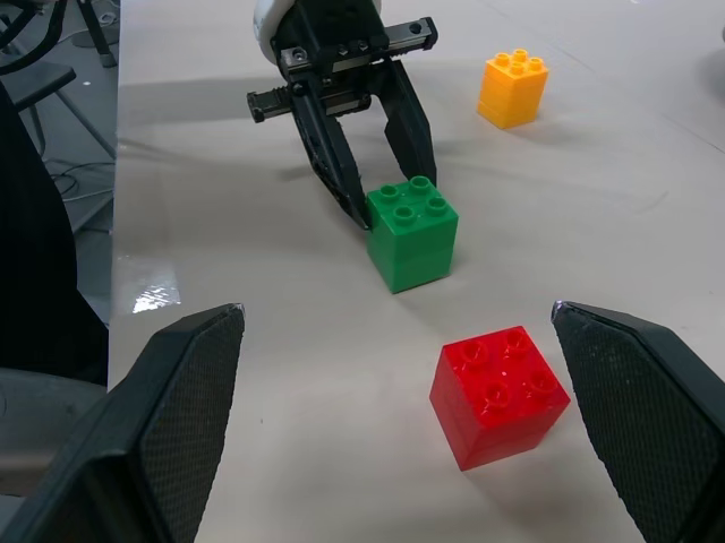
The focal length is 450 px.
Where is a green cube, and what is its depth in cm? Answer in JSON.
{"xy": [414, 232], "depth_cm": 18.4}
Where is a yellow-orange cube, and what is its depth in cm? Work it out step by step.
Pixel: (512, 89)
Edges: (500, 128), (523, 49)
Size in the image = √((523 - 500)² + (128 - 49)²) = 82 px
Physical size ≈ 5.4 cm
Distance from the camera = focal length × physical size / size in the image = 450 × 5.4 / 82 = 29.6 cm
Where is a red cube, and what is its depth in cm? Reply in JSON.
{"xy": [499, 394], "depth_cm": 13.5}
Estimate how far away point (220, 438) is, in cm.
8.2
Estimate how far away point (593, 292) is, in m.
0.21
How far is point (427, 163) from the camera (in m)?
0.22
